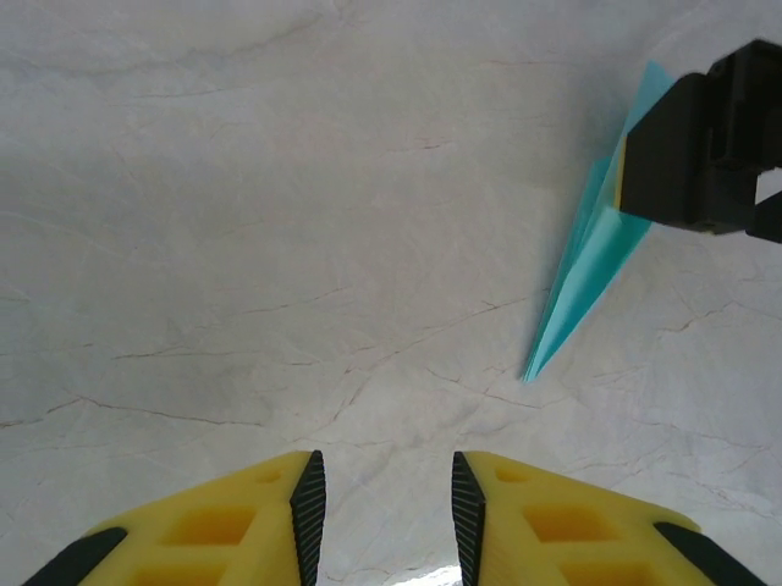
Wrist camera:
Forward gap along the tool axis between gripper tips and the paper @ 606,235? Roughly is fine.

0.16 meters from the fingertips.

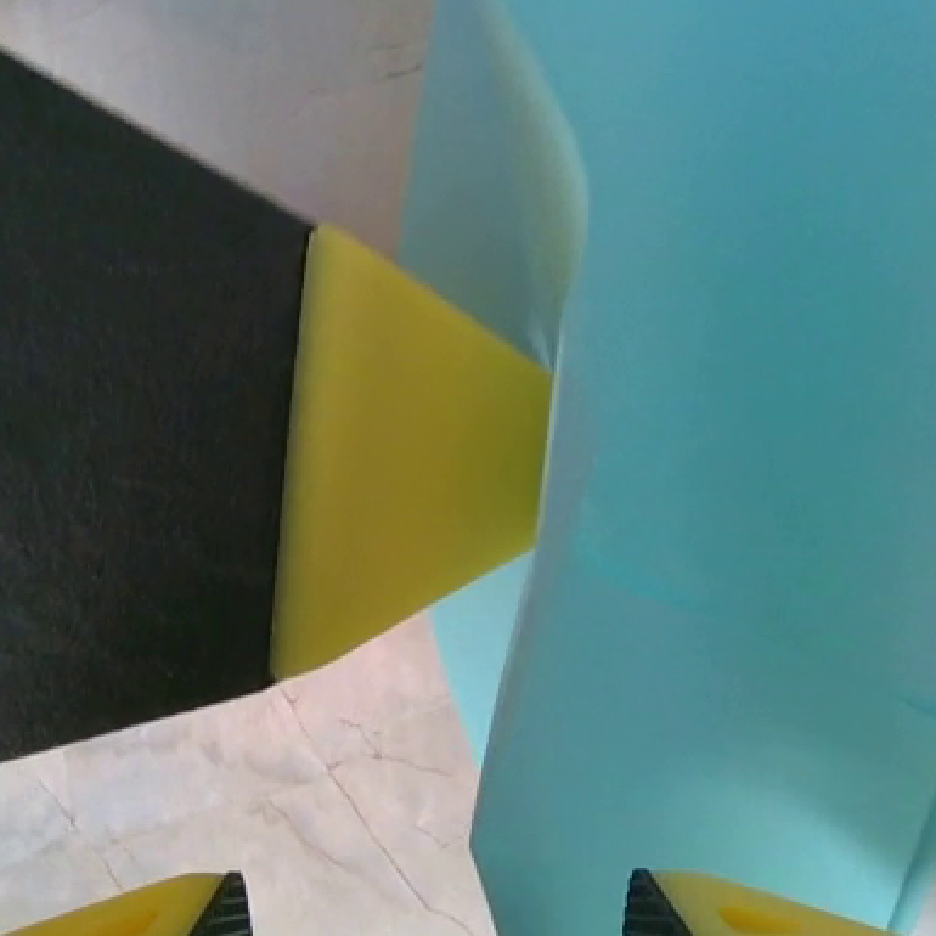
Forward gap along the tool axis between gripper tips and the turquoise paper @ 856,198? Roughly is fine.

0.04 meters from the fingertips.

